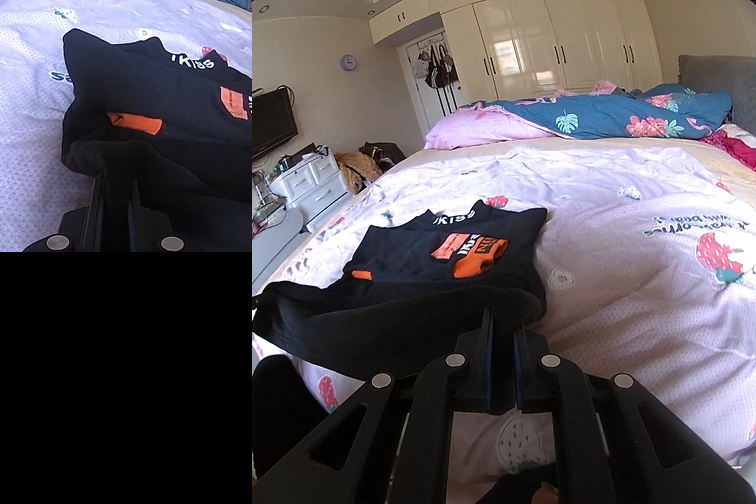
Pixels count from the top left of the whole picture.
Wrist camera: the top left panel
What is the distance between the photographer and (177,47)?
51.4cm

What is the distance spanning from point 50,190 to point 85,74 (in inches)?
6.20

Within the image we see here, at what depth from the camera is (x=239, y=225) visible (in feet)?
0.480

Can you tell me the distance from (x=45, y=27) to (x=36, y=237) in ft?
1.071

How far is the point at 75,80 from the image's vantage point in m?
0.323

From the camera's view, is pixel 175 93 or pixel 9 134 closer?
pixel 9 134

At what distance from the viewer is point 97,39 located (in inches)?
14.48

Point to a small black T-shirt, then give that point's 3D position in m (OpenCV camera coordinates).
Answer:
[187,105], at (0.078, -0.026, 0.353)

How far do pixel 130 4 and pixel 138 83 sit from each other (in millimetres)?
338

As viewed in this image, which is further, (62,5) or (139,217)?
(62,5)

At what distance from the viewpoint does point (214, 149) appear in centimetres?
31.2

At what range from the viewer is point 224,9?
960 millimetres

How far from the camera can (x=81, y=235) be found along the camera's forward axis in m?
0.083

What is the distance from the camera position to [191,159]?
291 mm

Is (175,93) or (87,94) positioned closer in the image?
(87,94)

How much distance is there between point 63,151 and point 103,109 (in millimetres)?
70

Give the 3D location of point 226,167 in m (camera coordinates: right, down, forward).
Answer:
(0.111, 0.046, 0.295)

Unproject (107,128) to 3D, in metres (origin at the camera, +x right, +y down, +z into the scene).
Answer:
(-0.018, 0.002, 0.281)
